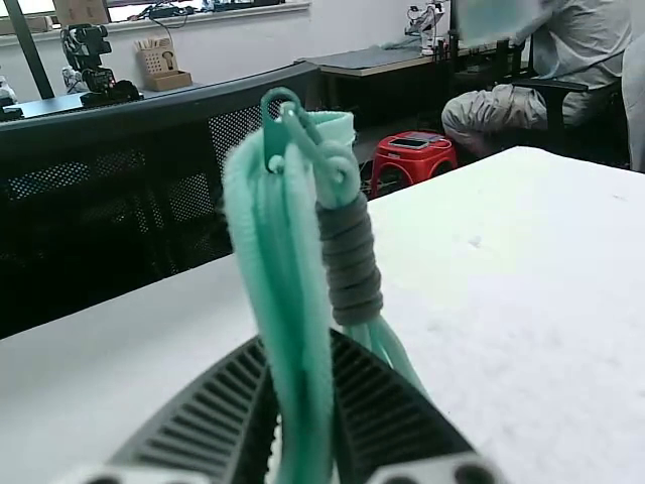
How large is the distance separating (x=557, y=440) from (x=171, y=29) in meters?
2.92

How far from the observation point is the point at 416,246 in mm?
524

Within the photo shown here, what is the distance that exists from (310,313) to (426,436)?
0.123 feet

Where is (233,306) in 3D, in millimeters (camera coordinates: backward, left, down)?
(-426, 85, 57)

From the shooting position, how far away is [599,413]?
0.988 feet

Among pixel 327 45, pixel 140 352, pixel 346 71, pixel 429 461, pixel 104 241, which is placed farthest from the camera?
pixel 327 45

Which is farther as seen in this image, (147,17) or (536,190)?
(147,17)

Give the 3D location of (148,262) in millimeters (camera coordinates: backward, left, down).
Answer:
(-572, 220, 22)

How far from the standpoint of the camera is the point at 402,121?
2481mm

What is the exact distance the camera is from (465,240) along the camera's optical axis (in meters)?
0.52

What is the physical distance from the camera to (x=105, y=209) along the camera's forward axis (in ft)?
1.70

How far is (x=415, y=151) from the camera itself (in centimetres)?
191.2

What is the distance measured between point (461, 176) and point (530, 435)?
454 millimetres

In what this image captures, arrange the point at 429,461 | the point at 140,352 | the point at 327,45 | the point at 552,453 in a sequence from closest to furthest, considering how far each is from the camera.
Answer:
1. the point at 429,461
2. the point at 552,453
3. the point at 140,352
4. the point at 327,45

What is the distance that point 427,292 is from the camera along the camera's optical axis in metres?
0.45

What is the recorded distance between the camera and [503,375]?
1.119 ft

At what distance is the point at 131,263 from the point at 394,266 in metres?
0.32

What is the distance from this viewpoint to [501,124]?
178.9 centimetres

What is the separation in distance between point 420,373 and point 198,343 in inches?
7.34

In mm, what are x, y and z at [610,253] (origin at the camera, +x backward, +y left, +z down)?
(-460, -289, 8)

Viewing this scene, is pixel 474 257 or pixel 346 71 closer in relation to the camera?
pixel 474 257
